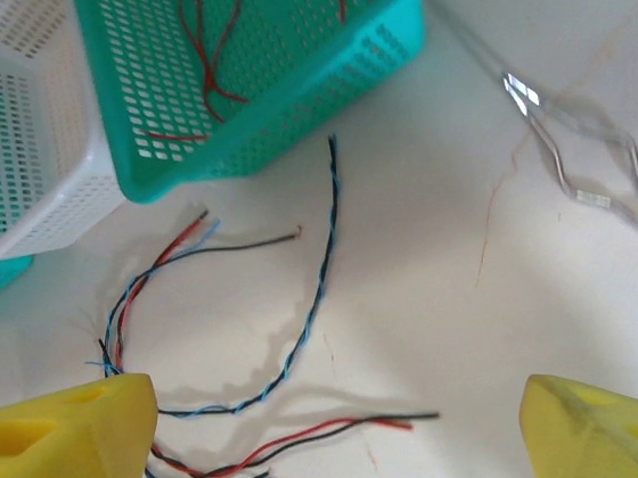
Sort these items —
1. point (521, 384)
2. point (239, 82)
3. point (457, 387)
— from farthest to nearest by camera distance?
point (239, 82) → point (457, 387) → point (521, 384)

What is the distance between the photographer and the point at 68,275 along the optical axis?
541mm

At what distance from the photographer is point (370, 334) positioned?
325 millimetres

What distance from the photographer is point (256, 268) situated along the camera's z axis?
0.388 metres

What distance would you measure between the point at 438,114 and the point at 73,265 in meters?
0.453

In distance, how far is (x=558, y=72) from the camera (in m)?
0.274

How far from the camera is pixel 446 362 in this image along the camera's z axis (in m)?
0.295

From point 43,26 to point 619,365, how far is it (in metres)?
0.710

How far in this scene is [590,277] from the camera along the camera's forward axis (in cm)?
25.4

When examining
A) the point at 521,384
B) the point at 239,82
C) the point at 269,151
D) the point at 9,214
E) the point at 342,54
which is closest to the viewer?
the point at 342,54

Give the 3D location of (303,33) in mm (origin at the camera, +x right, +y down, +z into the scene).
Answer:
(-13, -177, 383)

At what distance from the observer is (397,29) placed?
26.5 cm

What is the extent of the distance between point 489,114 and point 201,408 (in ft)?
1.122

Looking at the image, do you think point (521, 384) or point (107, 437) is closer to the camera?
point (107, 437)

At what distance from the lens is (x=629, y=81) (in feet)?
0.832

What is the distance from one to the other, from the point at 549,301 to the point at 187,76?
0.364 metres

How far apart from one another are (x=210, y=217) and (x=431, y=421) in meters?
0.260

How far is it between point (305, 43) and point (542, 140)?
0.213 meters

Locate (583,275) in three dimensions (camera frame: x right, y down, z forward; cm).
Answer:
(15.5, 2.2, 25.6)

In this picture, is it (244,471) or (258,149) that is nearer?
(258,149)

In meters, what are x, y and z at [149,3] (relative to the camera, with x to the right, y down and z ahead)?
(-0.167, -0.232, 0.442)

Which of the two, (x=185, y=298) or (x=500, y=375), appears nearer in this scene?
(x=500, y=375)

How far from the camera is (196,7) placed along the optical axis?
1.499ft
